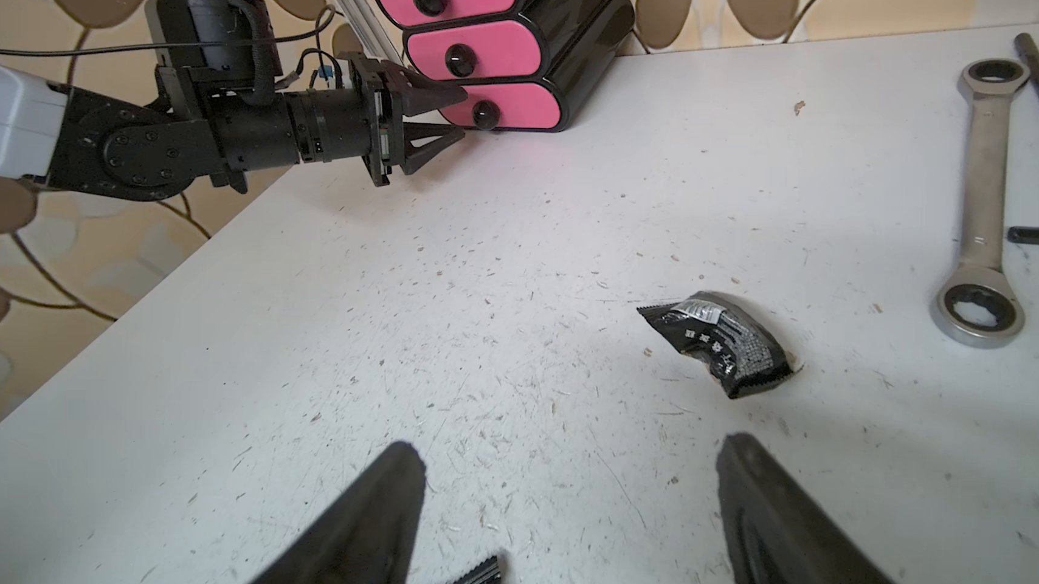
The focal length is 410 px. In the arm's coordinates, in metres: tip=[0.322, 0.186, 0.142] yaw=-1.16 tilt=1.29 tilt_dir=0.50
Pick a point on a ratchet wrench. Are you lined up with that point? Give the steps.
Ratchet wrench: pixel (980, 192)
Going straight down, the gripper lands at: (658, 578)
Offset right in the picture ≈ 0.225 m
Offset up in the picture ≈ 0.164 m
Picture right, in the arm's axes = (cos(yaw), sin(yaw)) = (cos(-1.16), sin(-1.16)) = (0.399, -0.917)
Picture up, in the arm's axes = (-sin(yaw), cos(yaw)) = (0.917, 0.399)
Move = offset right × picture right + offset up × picture up = 0.225 × (0.399, -0.917) + 0.164 × (0.917, 0.399) = (0.240, -0.141) m
Target = tip + move = (0.322, 0.186) + (0.240, -0.141) = (0.562, 0.045) m
Distance to move = √(0.240² + (-0.141)²) = 0.278 m
Lined up (within 0.02 m)? 0.278 ≥ 0.02, so no
